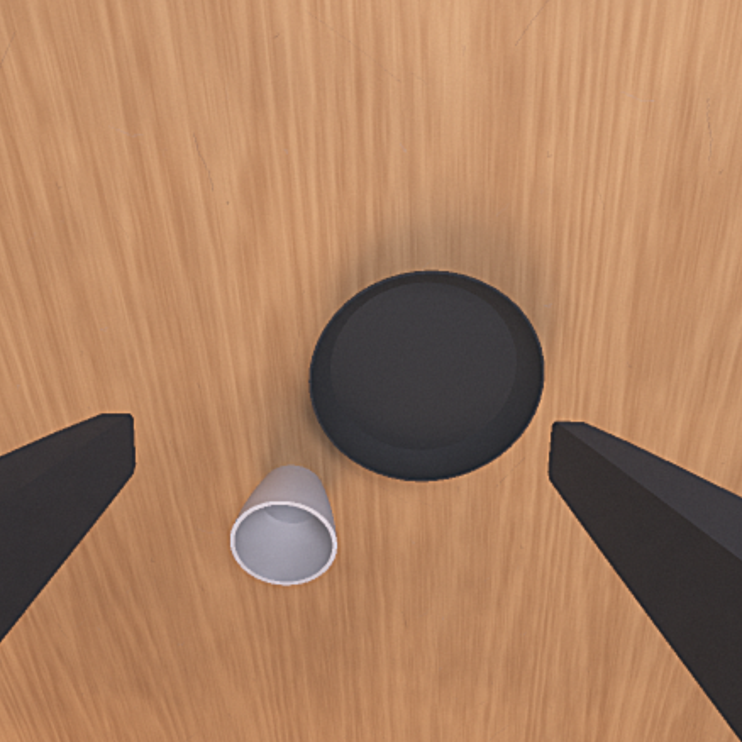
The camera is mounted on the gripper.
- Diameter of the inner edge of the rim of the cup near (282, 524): 4.6 cm
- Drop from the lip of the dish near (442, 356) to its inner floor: 1.4 cm
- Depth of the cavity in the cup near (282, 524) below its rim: 3.5 cm
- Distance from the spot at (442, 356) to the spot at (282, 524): 12.6 cm
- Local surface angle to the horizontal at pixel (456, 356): 0°
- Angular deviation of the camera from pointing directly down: 26°
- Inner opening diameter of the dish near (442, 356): 10.4 cm
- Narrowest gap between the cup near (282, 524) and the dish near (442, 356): 2.3 cm
